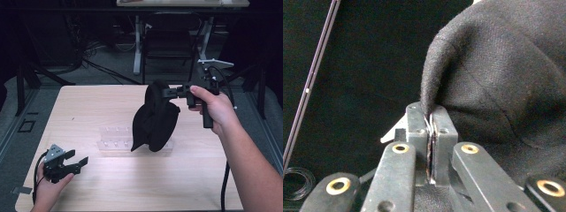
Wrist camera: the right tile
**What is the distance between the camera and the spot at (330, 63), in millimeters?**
~1033 mm.

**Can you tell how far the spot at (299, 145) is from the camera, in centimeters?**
~113.0 cm.

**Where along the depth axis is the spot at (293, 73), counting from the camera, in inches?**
~38.3 in.

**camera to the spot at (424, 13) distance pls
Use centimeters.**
~113.0 cm.

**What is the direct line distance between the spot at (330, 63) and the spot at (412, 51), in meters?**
~0.486 m.

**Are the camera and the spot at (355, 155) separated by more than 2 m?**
Nope.

